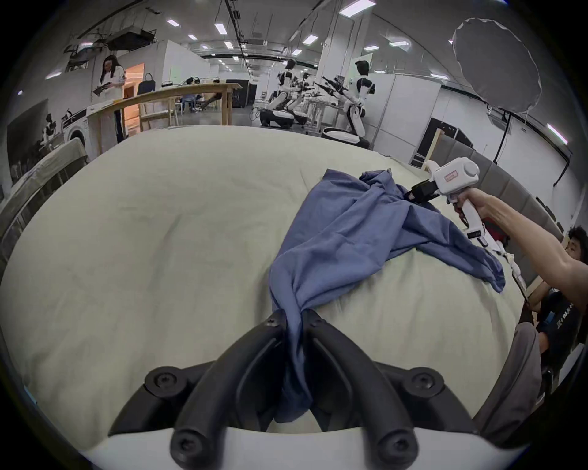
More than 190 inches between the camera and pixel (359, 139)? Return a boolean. False
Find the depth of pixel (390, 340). It's about 13.9 centimeters away.
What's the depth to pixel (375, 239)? That's 21.9 centimeters.
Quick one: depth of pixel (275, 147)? Roughly 53.6 centimeters.
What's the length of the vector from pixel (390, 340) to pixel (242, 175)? They're about 36.3 centimeters apart.
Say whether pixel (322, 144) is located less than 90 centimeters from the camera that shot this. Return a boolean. True
